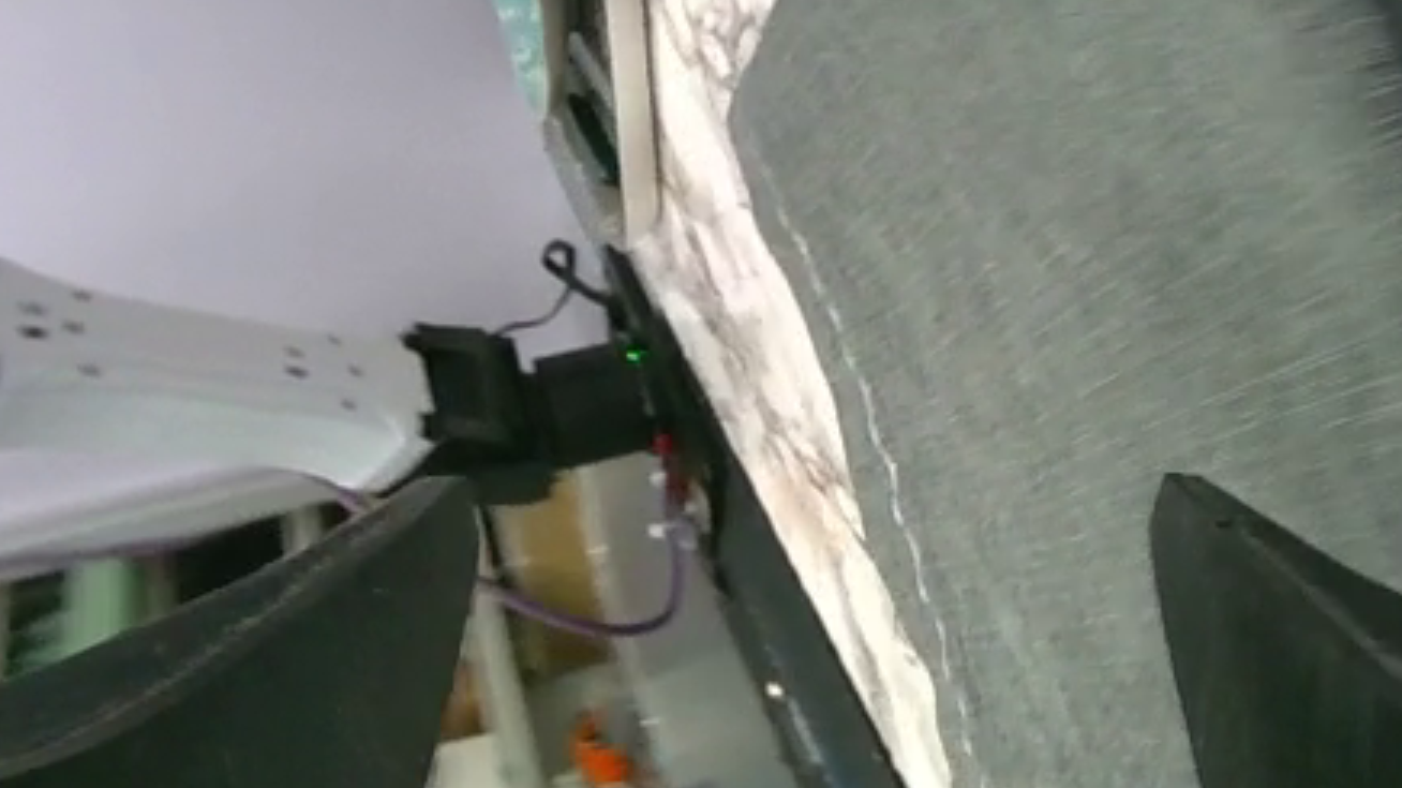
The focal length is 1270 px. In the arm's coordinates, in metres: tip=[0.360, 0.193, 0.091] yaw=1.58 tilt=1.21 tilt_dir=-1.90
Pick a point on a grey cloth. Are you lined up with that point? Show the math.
Grey cloth: pixel (1149, 155)
Where the gripper would land if lowered straight down: (1381, 352)
Offset right in the picture ≈ -0.058 m
Offset up in the picture ≈ 0.007 m
Picture right, in the arm's axes = (cos(yaw), sin(yaw)) = (cos(1.58), sin(1.58)) = (-0.009, 1.000)
Picture up, in the arm's axes = (-sin(yaw), cos(yaw)) = (-1.000, -0.009)
Move = offset right * picture right + offset up * picture up = -0.058 * (-0.009, 1.000) + 0.007 * (-1.000, -0.009) = (-0.006, -0.058) m
Goal = tip + move = (0.360, 0.193) + (-0.006, -0.058) = (0.354, 0.135) m
Length of the move = sqrt((-0.006)^2 + (-0.058)^2) = 0.058 m
Lined up (within 0.02 m)? 0.058 >= 0.02, so no
